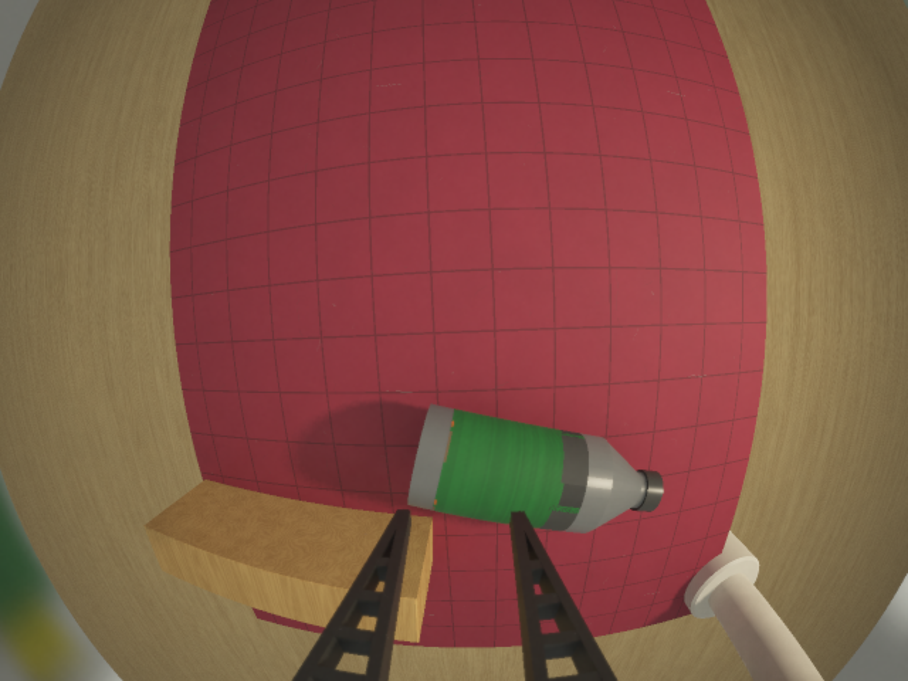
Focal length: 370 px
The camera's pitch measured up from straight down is 8°.
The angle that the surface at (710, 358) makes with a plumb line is 90°.
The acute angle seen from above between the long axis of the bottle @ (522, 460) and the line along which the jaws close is 11°.
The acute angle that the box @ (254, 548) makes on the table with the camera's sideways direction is 1°.
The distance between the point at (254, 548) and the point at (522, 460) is 19.3 cm.
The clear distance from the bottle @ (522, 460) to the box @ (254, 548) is 3.6 cm.
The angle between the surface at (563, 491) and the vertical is 74°.
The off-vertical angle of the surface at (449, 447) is 51°.
